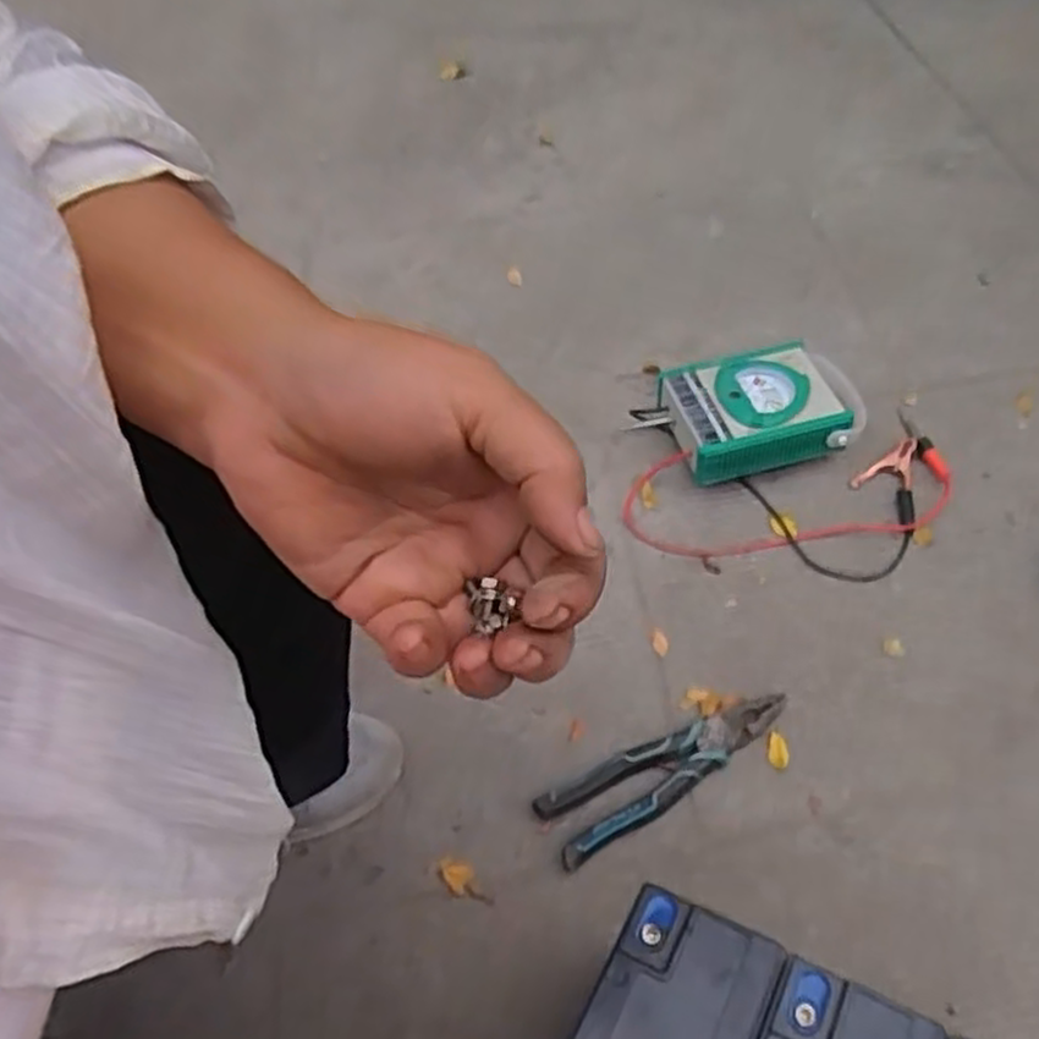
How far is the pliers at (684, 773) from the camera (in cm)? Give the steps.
Edge pixels: (562, 847), (782, 708)
Actual size across the view ≈ 18.4 cm
Size in the image = sqrt((782 - 562)^2 + (847 - 708)^2) = 260 px
Focal length ≈ 910 px
Distance = focal length * actual size / size in the image = 910 * 18.4 / 260 = 64.4 cm
